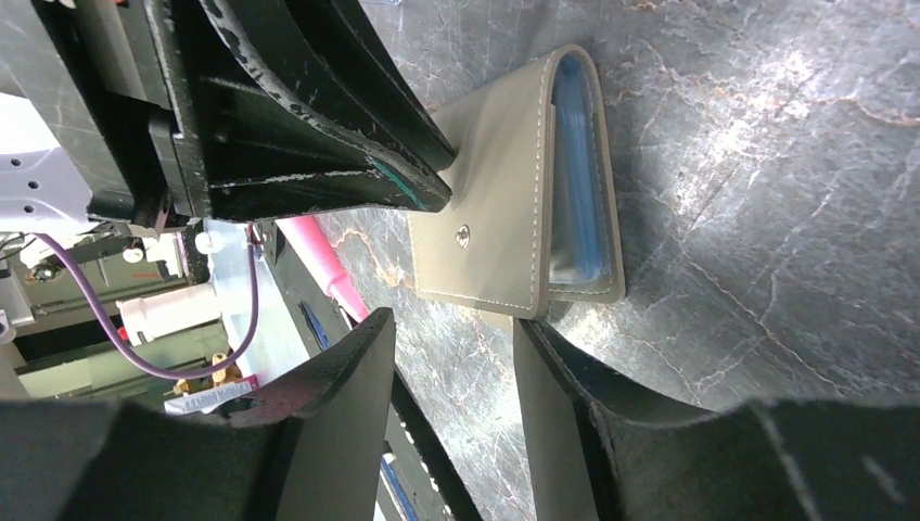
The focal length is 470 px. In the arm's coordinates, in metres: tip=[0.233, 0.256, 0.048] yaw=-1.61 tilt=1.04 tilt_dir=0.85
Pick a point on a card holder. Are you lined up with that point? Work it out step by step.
Card holder: at (487, 252)
Going straight down, the gripper lands at: (478, 308)
Offset right in the image ≈ 0.000 m
Offset up in the image ≈ 0.019 m
Image right, in the arm's axes = (cos(yaw), sin(yaw)) = (cos(-1.61), sin(-1.61)) = (-0.039, -0.999)
Image up, in the arm's axes = (-sin(yaw), cos(yaw)) = (0.999, -0.039)
Move = offset right · image right + offset up · image up = 0.000 · (-0.039, -0.999) + 0.019 · (0.999, -0.039) = (0.019, -0.001) m
New position = tip + move = (0.233, 0.256) + (0.019, -0.001) = (0.252, 0.255) m
Distance to move = √(0.019² + (-0.001)²) = 0.019 m
Lined up (within 0.02 m)? 0.019 < 0.02, so yes
